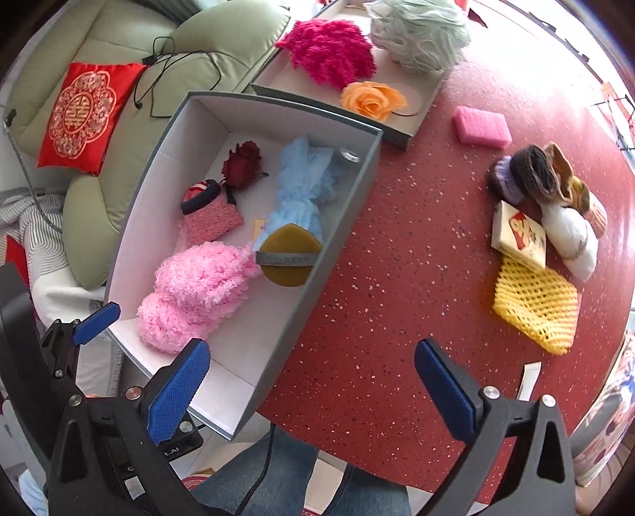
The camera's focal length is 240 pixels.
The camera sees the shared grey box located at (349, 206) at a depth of 16 centimeters.
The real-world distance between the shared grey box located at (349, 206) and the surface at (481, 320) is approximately 19 centimeters.
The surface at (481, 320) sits 22 centimeters from the camera.
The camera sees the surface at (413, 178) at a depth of 23 centimeters.
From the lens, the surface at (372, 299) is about 24 centimeters away.
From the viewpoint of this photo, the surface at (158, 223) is 24 centimeters away.
